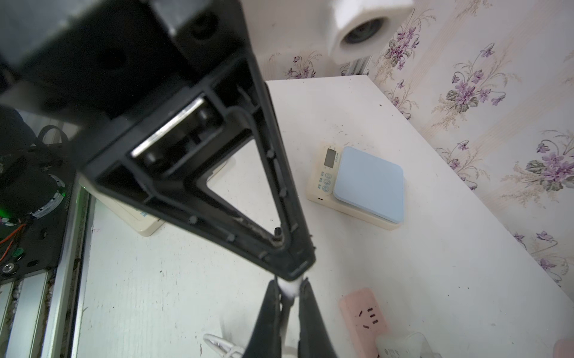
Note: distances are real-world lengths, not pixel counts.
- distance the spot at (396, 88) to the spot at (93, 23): 71.1 cm
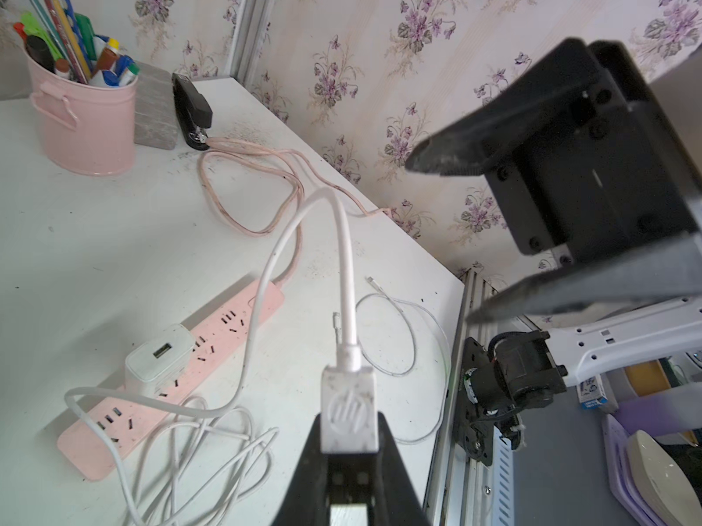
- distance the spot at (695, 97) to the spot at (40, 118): 52.2 cm
